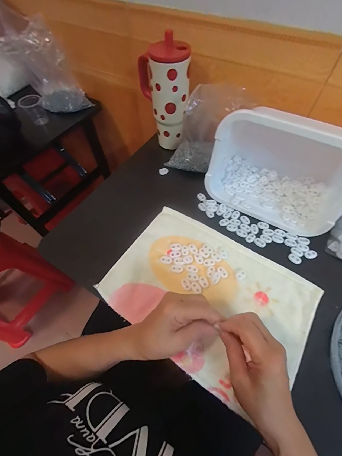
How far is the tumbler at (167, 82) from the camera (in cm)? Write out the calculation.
Endpoints: (167, 29), (162, 148)
Real span ≈ 28.2 cm
Span in pixels = √((167 - 162)² + (148 - 29)²) = 119 px
Focal length ≈ 210 px
Distance = focal length × real span / span in pixels = 210 × 28.2 / 119 = 49.8 cm
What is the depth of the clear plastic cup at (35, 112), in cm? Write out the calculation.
Endpoints: (24, 95), (48, 122)
Real span ≈ 11.1 cm
Span in pixels = √((48 - 24)² + (122 - 95)²) = 36 px
Distance = focal length × real span / span in pixels = 210 × 11.1 / 36 = 64.8 cm
